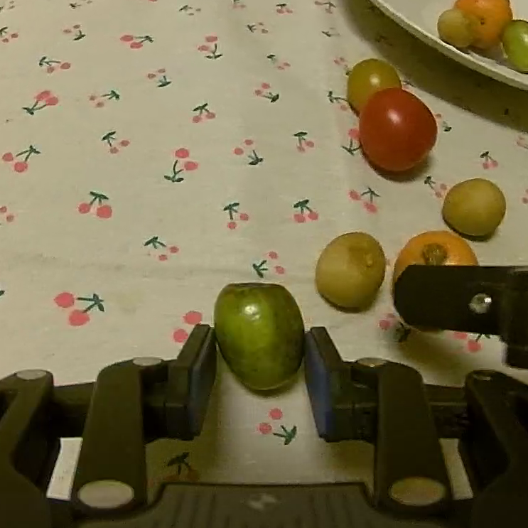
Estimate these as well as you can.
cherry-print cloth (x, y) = [20, 135]
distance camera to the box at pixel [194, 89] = no box in view
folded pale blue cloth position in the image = no folded pale blue cloth visible
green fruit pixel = [259, 335]
